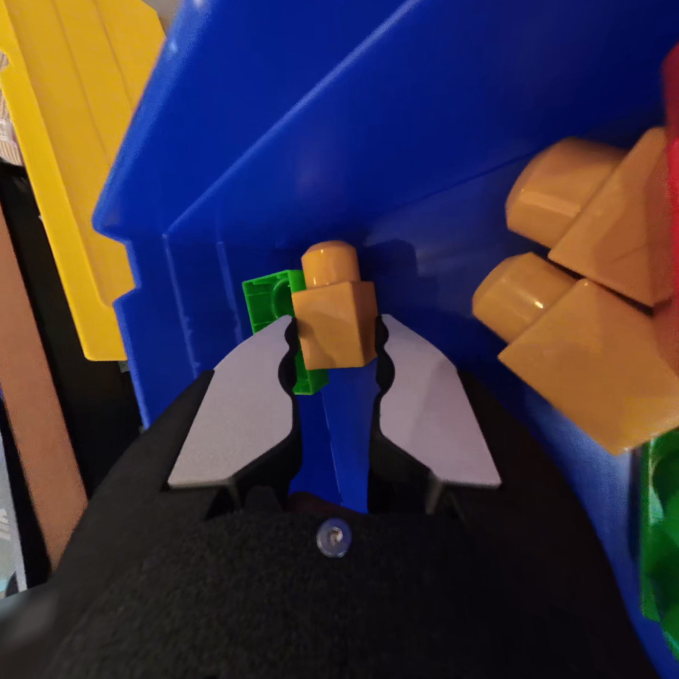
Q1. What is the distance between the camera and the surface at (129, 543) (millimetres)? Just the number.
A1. 52

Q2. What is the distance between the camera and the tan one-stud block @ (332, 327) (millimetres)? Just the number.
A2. 129

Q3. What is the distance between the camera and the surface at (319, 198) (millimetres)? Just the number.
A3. 117

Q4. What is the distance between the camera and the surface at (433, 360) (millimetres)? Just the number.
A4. 97

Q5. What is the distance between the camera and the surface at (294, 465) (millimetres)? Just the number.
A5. 76

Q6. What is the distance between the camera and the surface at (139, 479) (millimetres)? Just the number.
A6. 62

